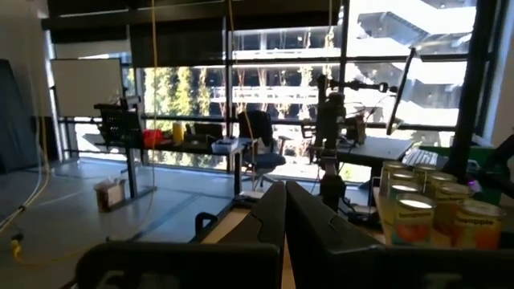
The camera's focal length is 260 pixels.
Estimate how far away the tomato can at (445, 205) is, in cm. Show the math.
True size ~ 11.0 cm
Opposite edges: (434, 226), (458, 184)
Size in pixels = sqrt((458 - 434)**2 + (226 - 184)**2) = 48 px
Distance from the camera = focal length * true size / size in pixels = 260 * 11.0 / 48 = 59.6 cm
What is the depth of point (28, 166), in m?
3.879
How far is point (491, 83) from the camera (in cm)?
288.8
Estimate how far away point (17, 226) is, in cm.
240.1
